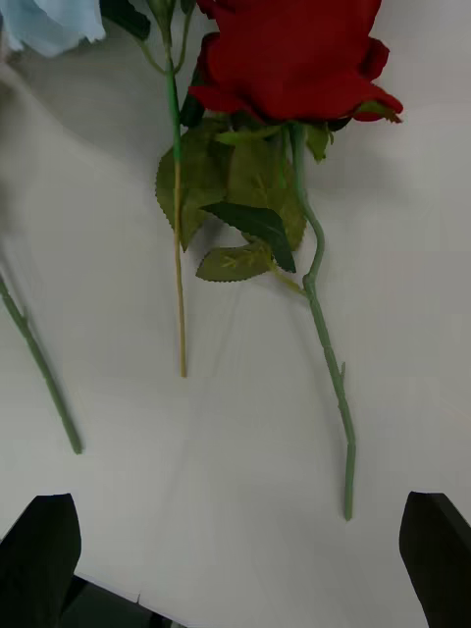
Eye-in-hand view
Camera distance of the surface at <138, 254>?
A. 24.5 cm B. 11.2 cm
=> A
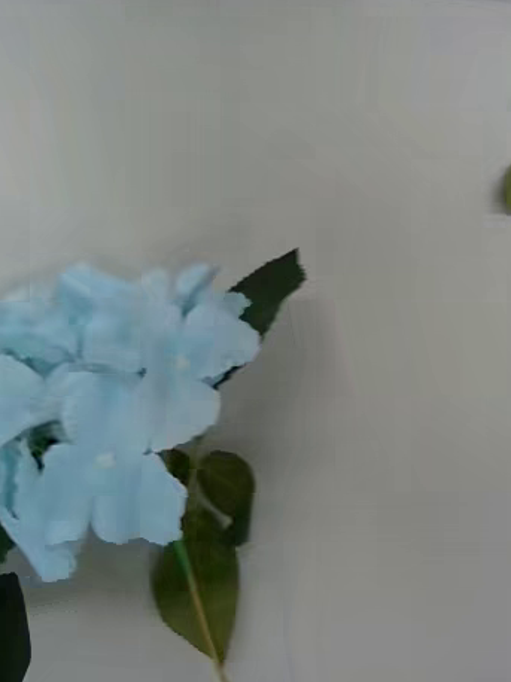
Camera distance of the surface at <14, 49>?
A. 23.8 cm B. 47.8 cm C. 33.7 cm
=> C
